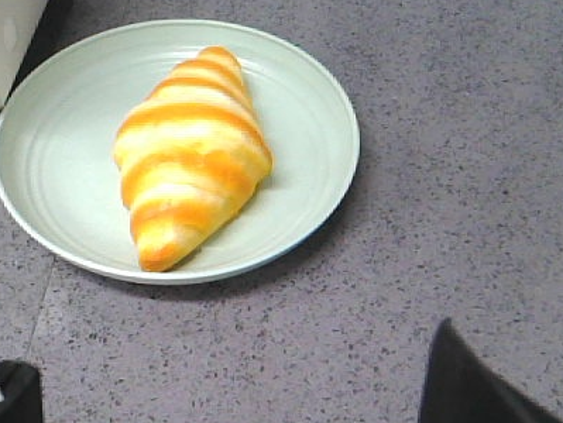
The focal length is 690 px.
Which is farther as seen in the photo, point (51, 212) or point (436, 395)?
point (51, 212)

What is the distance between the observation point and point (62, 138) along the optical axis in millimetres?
392

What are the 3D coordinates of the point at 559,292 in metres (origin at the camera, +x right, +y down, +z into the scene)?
(0.133, 0.039, 0.352)

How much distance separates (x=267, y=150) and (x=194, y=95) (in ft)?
0.154

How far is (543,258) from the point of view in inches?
14.34

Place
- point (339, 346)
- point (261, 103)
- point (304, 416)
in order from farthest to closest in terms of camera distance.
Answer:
point (261, 103) → point (339, 346) → point (304, 416)

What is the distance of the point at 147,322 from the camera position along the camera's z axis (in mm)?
327

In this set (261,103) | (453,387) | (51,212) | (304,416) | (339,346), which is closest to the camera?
(453,387)

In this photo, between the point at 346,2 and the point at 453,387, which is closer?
the point at 453,387

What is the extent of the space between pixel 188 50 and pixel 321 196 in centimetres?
14.1

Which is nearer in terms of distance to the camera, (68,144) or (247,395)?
(247,395)

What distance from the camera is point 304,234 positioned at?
1.081 feet

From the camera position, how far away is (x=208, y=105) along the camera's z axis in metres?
0.346

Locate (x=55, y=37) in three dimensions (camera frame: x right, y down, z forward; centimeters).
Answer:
(-15.4, -11.9, 46.3)

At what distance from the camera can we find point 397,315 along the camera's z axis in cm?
33.8

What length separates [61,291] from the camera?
33.5 cm

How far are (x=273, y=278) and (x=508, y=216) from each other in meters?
0.131

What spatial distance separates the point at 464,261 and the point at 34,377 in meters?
0.286

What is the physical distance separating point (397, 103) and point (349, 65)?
4.5 centimetres

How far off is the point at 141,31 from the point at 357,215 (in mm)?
179

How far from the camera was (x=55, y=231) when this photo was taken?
1.132ft

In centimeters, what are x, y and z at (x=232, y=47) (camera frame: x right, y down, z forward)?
(-3.1, -10.2, 43.3)

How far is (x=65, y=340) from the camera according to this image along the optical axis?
319 millimetres
